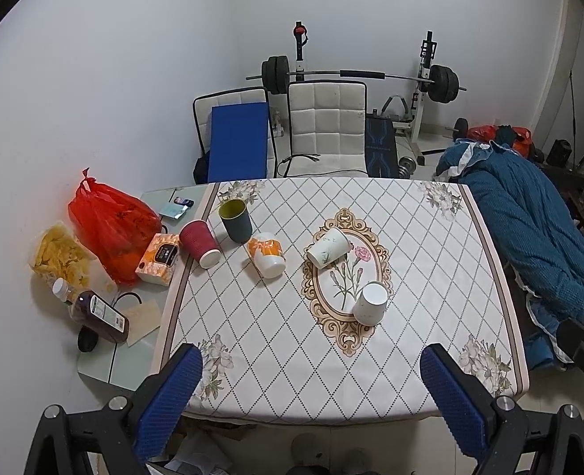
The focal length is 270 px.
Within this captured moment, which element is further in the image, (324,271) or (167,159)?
(167,159)

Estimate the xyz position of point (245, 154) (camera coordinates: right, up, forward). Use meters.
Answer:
(-0.232, 0.417, 1.304)

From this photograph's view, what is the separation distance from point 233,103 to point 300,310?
117.5cm

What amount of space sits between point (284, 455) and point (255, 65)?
108.57 inches

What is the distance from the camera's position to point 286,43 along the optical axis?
1898 mm

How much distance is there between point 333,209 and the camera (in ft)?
2.603

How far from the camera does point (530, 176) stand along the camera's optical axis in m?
1.298

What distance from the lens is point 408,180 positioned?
0.853m

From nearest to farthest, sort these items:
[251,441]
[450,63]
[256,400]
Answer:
[256,400] < [251,441] < [450,63]

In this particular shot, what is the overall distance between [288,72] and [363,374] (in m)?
2.132

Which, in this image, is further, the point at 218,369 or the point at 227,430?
the point at 227,430

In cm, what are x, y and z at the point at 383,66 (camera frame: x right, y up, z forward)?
(77.2, 154.0, 197.2)

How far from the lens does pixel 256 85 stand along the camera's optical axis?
213.0cm

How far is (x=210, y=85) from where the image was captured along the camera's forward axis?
1.471 m

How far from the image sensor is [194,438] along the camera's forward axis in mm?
885

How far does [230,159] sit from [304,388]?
3.699ft

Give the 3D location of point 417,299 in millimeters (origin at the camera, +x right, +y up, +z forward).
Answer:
(302, -144, 590)

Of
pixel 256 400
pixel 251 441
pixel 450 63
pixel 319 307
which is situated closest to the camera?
pixel 256 400

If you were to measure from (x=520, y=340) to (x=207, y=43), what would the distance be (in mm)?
2013

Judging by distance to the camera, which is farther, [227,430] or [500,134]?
[500,134]

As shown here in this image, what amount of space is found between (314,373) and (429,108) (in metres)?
2.685

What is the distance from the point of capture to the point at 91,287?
56.9 centimetres

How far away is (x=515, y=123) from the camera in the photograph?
6.757 ft
